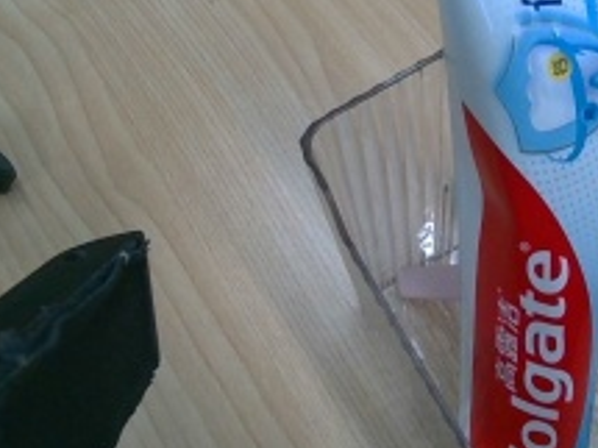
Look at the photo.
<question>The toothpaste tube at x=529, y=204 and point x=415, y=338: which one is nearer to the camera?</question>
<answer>toothpaste tube at x=529, y=204</answer>
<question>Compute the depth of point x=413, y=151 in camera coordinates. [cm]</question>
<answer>16.9</answer>
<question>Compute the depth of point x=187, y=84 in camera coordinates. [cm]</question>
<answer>29.6</answer>
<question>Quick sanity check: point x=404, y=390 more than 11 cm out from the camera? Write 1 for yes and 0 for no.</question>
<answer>1</answer>
